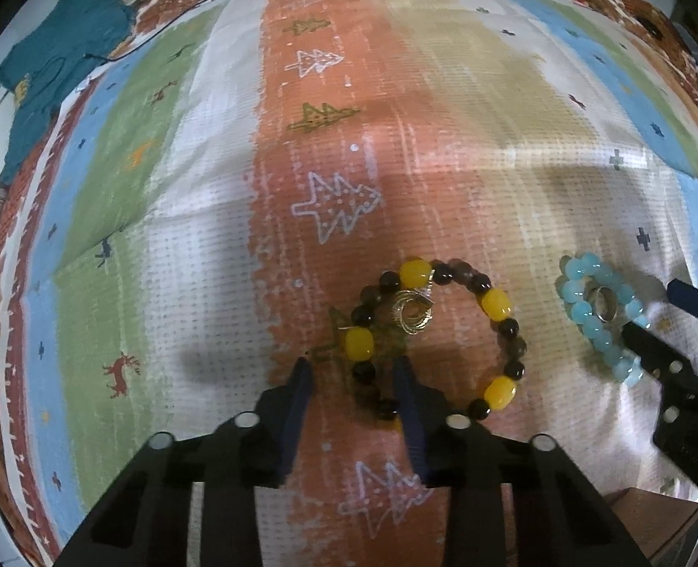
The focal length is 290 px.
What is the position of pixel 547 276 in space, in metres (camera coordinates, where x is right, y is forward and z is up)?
(0.095, 0.117, 0.005)

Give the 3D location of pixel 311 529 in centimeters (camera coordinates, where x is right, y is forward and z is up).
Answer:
(-1.6, 9.1, -10.4)

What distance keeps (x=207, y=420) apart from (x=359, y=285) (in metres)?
0.09

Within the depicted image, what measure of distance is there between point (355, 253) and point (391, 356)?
4.7 centimetres

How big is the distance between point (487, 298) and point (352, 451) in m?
0.09

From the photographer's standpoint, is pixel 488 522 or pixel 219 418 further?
pixel 219 418

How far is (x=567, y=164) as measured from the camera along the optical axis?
0.422 ft

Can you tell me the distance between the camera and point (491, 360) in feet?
0.36

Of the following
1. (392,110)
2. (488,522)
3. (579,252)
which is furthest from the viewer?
(392,110)

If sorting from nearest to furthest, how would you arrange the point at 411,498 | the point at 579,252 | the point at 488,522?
the point at 488,522, the point at 411,498, the point at 579,252

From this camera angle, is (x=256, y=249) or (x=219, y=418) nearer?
(x=219, y=418)

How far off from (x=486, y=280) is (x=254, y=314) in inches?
4.01

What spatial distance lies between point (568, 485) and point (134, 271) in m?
0.20

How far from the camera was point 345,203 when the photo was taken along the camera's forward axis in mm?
135

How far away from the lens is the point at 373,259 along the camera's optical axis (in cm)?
12.7

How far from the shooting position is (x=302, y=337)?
0.392 ft

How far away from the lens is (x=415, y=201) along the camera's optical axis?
5.22 inches

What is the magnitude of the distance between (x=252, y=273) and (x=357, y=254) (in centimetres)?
4.8

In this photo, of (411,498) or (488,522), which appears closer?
(488,522)

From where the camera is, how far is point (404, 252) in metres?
0.13

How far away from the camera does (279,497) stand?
9.7cm

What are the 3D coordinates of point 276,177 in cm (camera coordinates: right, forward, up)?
(-3.6, 13.8, 5.3)

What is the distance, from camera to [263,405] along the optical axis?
0.08 meters
